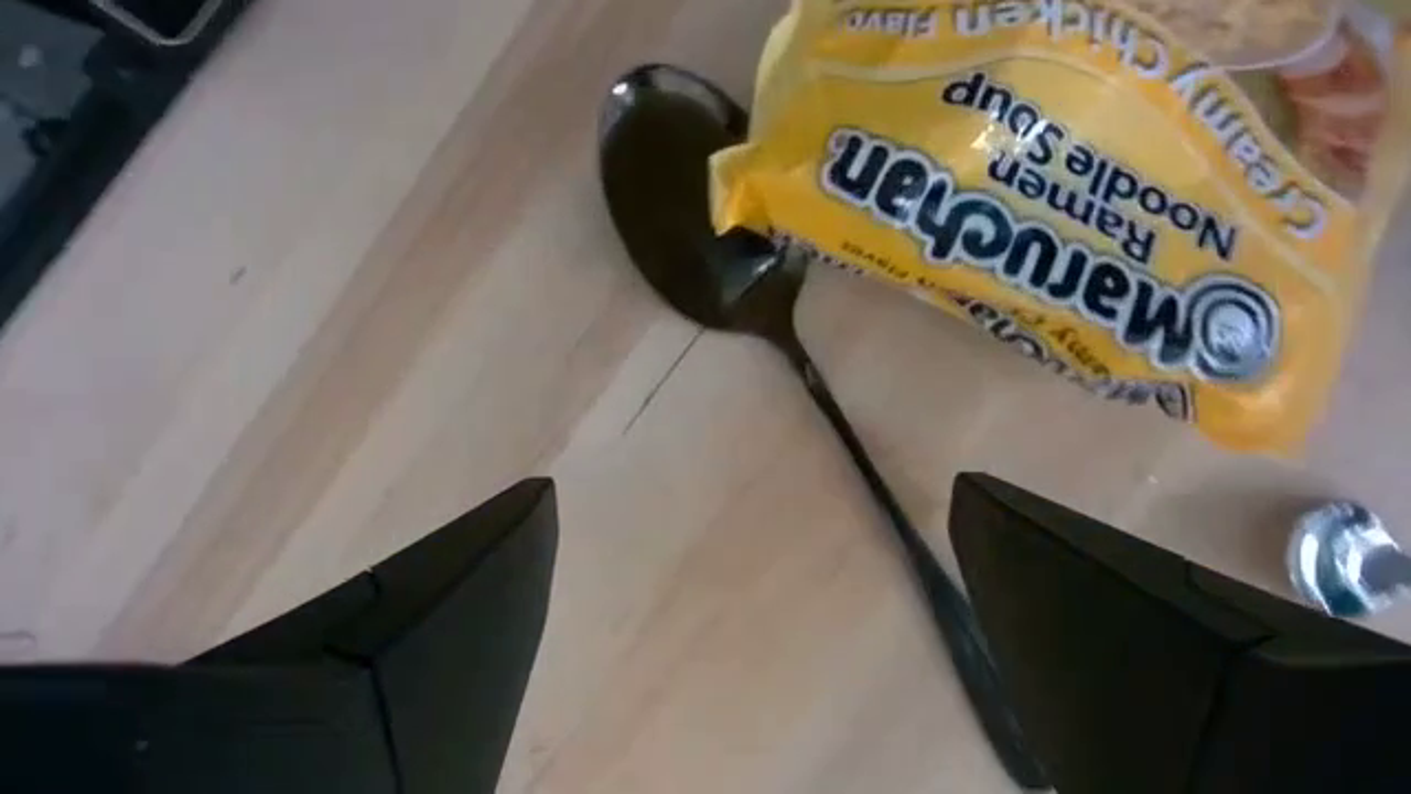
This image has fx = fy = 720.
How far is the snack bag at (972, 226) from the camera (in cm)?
15.6
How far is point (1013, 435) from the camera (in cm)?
18.6
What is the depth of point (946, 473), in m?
0.186
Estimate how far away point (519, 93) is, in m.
0.191
